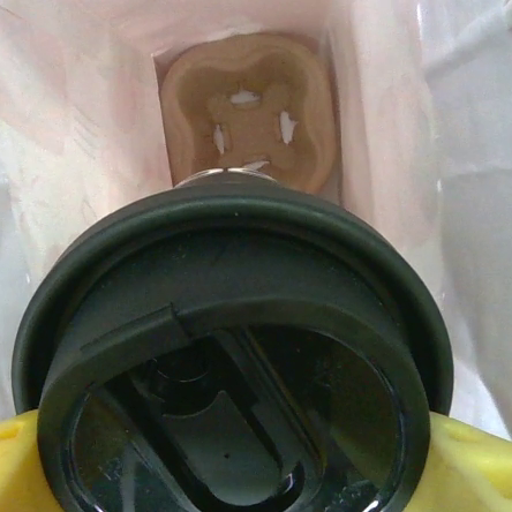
Estimate the distance from the fingertips to the takeout coffee. Answer in a sentence.
From the fingertips, the distance to the takeout coffee comes to 2.6 cm.
Estimate the distance from the fingertips to the cup carrier. Answer in a sentence.
From the fingertips, the distance to the cup carrier comes to 27.6 cm.
